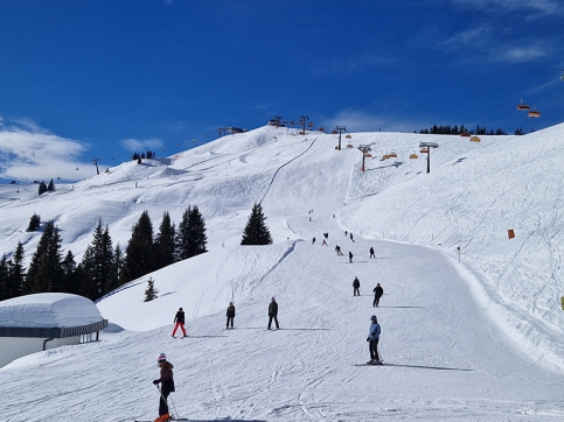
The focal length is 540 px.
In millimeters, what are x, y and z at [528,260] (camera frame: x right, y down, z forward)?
(12510, 2540, 27052)

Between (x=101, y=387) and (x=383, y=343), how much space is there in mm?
9411

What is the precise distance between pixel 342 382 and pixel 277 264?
24398mm

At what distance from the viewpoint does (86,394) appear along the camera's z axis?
1286 cm

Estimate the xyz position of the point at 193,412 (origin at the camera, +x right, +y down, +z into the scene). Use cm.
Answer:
(-183, 417, 1106)

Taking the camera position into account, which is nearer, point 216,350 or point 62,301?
point 216,350

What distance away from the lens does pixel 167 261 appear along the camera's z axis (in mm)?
64487

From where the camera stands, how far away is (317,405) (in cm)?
1129

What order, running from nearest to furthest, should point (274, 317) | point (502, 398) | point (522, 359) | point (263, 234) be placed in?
point (502, 398) < point (522, 359) < point (274, 317) < point (263, 234)

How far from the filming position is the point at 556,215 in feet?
104

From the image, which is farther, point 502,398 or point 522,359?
point 522,359

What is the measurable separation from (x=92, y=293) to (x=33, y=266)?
22.7 feet

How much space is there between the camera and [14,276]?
54479 millimetres

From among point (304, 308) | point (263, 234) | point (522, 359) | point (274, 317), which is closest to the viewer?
point (522, 359)

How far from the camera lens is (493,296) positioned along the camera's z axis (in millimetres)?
24211

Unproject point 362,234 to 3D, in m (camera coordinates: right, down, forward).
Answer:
(8.33, 2.52, 55.32)

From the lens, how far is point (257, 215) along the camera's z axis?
6405cm

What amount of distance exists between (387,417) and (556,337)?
10515 millimetres

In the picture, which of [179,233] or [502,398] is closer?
[502,398]

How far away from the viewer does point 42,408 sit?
11.8m

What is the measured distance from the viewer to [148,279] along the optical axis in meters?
44.8

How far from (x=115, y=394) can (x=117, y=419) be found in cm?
224

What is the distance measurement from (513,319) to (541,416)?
10669 millimetres
